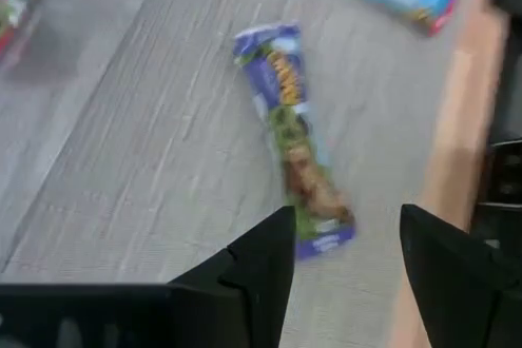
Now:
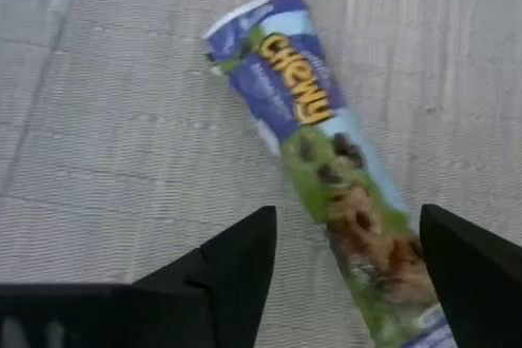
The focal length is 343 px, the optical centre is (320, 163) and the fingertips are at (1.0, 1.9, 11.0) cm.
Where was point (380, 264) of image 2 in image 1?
[306, 190]
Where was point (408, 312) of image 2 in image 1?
[315, 219]
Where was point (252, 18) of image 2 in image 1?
[265, 35]
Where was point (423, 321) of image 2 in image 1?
[323, 227]
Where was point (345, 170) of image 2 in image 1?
[299, 133]
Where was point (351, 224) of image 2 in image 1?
[295, 164]
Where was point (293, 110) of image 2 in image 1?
[278, 94]
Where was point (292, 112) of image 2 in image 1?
[278, 95]
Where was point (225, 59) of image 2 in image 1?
[243, 55]
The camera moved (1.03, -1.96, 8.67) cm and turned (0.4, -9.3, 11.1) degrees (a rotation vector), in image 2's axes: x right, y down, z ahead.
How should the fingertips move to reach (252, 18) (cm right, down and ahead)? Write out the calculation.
Same point in image 1: (265, 35)
Lens distortion: small
With the camera's turn undone = (265, 35) rotated by (-0.4, 9.3, -11.1) degrees = (298, 47)
Shift in x = 298 - 252 = 46 px
Pixels from centre = 298 - 320 = -22 px
Depth = (focal length · move right - pixels from centre · move ahead) / shift = (343 · 1.03 - (-22) · 8.67) / 46 = (353.29 - (-190.74)) / 46 = 544.03 / 46 = 11.8 cm
Right of the camera = (x - centre x) · depth / focal length = (252 - 320) · 11.8 / 343 = -2.3 cm
Down from the camera = (y - centre y) · depth / focal length = (18 - 163) · 11.8 / 343 = -5.0 cm
Offset = (right, down, depth) - fingertips = (-2.3, -5.0, 11.8) - (1.0, 1.9, 11.0) = (-3.3, -6.9, 0.8) cm
Between the fingers? no
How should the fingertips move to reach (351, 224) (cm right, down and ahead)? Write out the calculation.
Same point in image 1: (295, 164)
Lens distortion: small
With the camera's turn undone = (295, 164) rotated by (-0.4, 9.3, -11.1) degrees = (351, 166)
Shift in y = 166 - 224 = -58 px
Pixels from centre = 166 - 163 = 3 px
Depth = (focal length · move down - pixels from centre · move ahead) / shift = (343 · (-1.96) - 3 · 8.67) / (-58) = (-672.28 - 26.01) / (-58) = -698.29 / (-58) = 12.0 cm
Right of the camera = (x - centre x) · depth / focal length = (351 - 320) · 12.0 / 343 = 1.1 cm
Down from the camera = (y - centre y) · depth / focal length = (224 - 163) · 12.0 / 343 = 2.1 cm
Offset = (right, down, depth) - fingertips = (1.1, 2.1, 12.0) - (1.0, 1.9, 11.0) = (0.1, 0.2, 1.0) cm
Between the fingers? maybe
